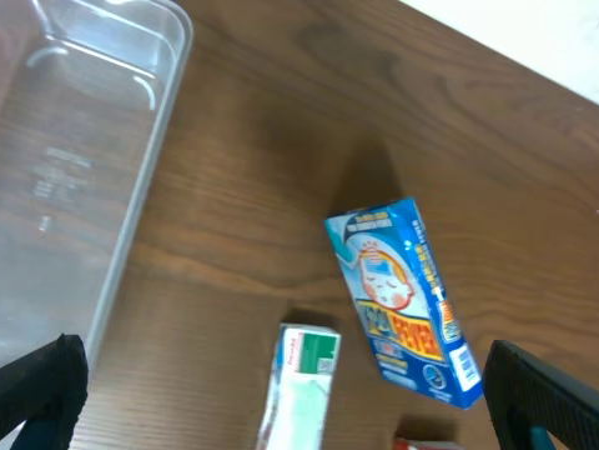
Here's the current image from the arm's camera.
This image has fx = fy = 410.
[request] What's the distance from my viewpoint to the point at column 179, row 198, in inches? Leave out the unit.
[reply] 13.7
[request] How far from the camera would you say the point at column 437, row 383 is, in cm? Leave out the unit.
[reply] 33.6
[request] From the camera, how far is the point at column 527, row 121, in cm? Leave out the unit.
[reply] 51.1
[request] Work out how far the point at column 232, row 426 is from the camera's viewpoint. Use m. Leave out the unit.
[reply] 0.350
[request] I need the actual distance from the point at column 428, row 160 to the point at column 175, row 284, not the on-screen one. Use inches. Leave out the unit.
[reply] 11.7
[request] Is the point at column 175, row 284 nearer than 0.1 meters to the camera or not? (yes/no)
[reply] no
